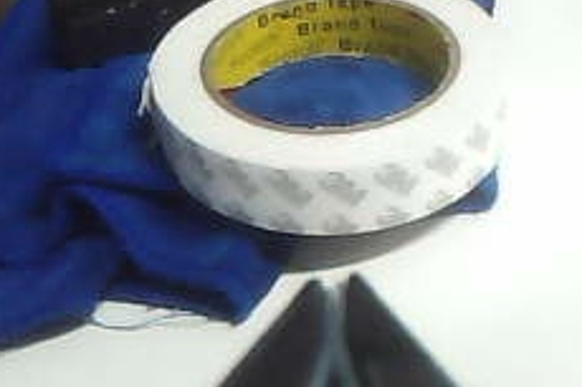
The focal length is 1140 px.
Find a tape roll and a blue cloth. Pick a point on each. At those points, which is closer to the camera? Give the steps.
Tape roll: at (385, 173), depth ≈ 32.5 cm
Blue cloth: at (41, 206), depth ≈ 38.7 cm
Comparison: 32.5 < 38.7
Closer: tape roll
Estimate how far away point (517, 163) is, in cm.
38.0
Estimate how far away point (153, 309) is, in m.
0.354
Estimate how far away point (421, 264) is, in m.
0.348
